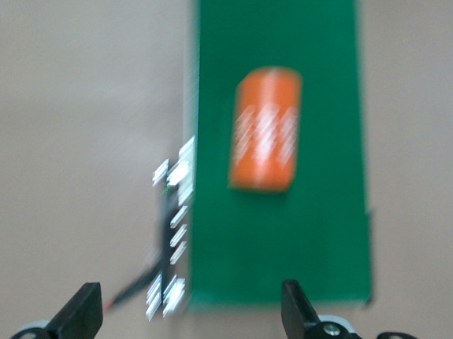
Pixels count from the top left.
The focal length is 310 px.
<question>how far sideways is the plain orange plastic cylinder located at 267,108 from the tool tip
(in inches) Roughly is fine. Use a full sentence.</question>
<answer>Measured left/right from the fingertips, the plain orange plastic cylinder located at 267,108 sits 2 in right.</answer>
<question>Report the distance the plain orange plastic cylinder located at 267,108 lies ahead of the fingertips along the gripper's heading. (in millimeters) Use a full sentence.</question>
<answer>In the gripper's forward direction, the gap from the tips to the plain orange plastic cylinder located at 267,108 measures 82 mm.</answer>
